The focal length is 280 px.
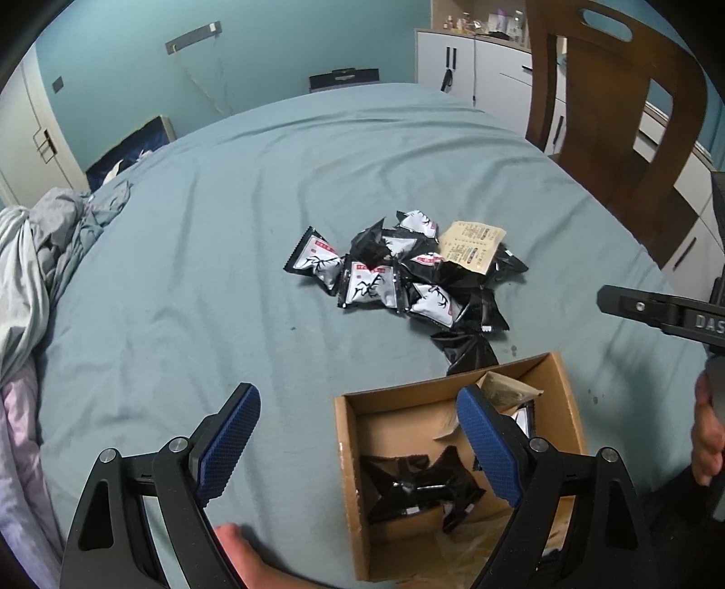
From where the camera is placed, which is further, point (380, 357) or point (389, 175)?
point (389, 175)

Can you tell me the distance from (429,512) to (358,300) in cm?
21.0

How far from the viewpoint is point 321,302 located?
0.298 m

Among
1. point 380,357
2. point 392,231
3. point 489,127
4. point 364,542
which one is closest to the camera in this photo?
point 364,542

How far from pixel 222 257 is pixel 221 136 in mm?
517

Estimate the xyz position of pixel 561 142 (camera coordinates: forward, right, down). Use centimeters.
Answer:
(76.2, 82.1, -68.0)

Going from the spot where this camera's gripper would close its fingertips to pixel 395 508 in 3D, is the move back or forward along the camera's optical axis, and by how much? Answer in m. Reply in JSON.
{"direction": "forward", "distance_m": 0.041}

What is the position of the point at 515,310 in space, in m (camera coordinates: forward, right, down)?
(0.280, 0.175, 0.000)

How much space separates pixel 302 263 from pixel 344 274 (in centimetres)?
4.8

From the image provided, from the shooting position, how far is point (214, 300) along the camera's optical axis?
12.04 inches

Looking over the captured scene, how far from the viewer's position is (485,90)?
99.6 cm

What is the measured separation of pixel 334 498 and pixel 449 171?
1.591 ft

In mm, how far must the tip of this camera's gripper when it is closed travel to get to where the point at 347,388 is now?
126

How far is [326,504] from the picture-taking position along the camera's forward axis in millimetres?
195

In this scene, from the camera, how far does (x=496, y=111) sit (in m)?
1.017

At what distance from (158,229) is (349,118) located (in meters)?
0.490

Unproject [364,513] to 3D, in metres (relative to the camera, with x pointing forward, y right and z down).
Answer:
(0.163, 0.004, 0.147)

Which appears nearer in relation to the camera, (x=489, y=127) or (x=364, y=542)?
(x=364, y=542)

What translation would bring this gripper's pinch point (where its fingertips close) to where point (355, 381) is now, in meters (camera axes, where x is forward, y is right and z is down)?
(0.123, -0.003, 0.032)

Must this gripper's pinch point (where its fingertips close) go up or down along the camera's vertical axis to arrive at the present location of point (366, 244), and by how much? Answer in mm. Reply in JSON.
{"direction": "up", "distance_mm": 103}

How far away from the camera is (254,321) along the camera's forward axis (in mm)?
289

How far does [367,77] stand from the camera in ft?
4.159

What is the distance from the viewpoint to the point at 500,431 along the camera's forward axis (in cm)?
7.8

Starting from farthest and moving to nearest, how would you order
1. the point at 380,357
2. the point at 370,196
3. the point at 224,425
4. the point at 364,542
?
the point at 370,196
the point at 380,357
the point at 364,542
the point at 224,425

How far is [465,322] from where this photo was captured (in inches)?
9.95

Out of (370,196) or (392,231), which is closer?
(392,231)

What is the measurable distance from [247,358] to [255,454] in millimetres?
97
